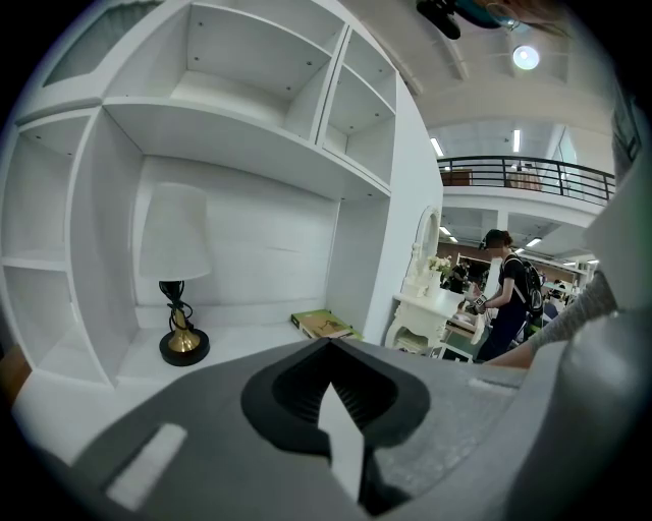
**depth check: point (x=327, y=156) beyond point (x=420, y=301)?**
Nope.

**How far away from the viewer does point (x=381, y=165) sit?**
44.1 cm.

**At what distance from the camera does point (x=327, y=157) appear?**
28.2 cm.

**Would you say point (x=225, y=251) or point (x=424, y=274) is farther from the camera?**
Point (x=424, y=274).

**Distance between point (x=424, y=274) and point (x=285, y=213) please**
129.2 cm.

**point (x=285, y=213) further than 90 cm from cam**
Nope.

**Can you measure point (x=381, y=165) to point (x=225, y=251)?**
56.3 cm.

